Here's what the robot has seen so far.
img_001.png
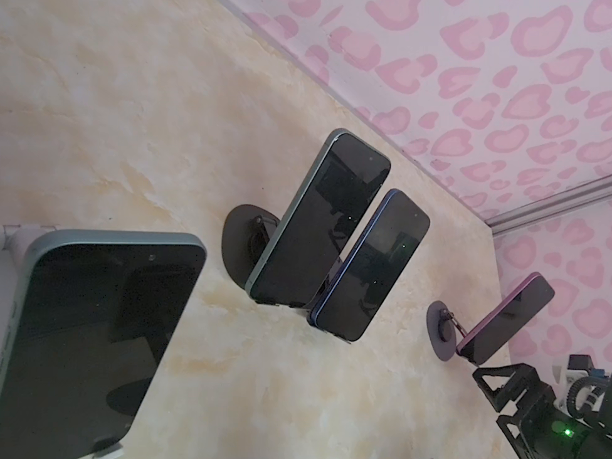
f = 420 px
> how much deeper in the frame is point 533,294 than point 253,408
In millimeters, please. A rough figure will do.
172 mm.
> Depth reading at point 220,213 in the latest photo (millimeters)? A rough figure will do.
391 mm.
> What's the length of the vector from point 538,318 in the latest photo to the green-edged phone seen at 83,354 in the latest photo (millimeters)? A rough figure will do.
842 mm.
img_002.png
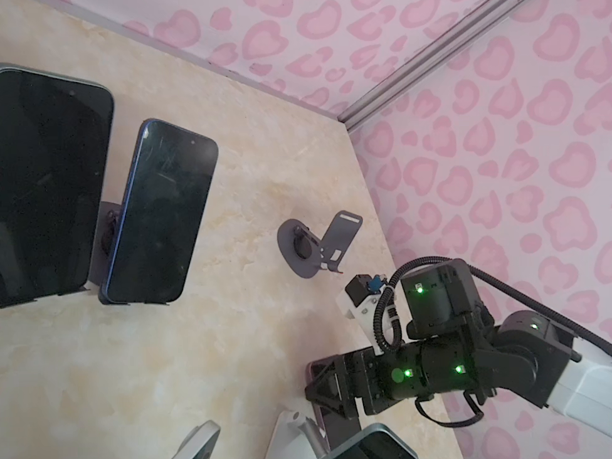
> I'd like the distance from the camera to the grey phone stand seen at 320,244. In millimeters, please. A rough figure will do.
556 mm.
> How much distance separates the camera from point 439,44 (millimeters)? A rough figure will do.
788 mm.
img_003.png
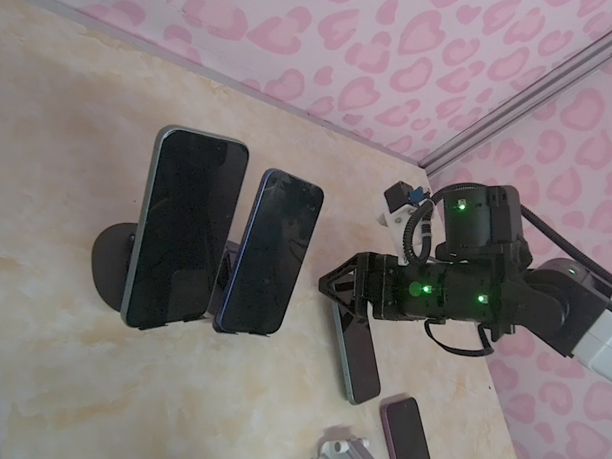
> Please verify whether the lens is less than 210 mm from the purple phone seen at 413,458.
No.
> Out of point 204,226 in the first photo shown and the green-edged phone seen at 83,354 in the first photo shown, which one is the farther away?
Point 204,226 in the first photo shown.
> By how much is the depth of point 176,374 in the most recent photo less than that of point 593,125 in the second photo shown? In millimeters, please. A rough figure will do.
277 mm.
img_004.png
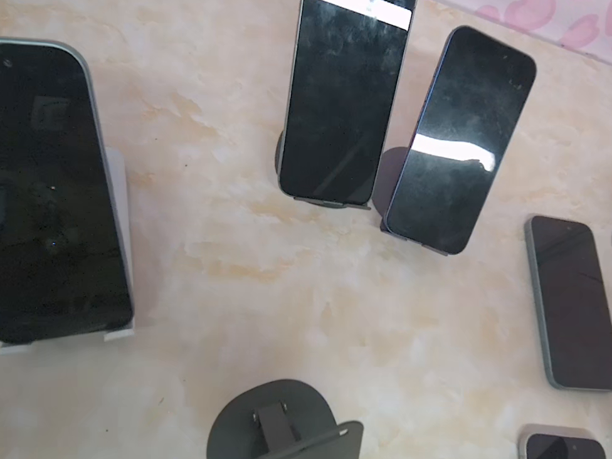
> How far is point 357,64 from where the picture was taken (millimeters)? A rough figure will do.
279 mm.
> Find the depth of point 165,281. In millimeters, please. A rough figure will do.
300 mm.
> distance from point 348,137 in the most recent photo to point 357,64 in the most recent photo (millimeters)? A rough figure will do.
44 mm.
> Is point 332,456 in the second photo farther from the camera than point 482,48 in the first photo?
No.
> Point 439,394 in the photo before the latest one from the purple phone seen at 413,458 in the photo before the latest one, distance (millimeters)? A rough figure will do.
128 mm.
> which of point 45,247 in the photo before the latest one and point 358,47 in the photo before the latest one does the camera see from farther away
Point 358,47 in the photo before the latest one.
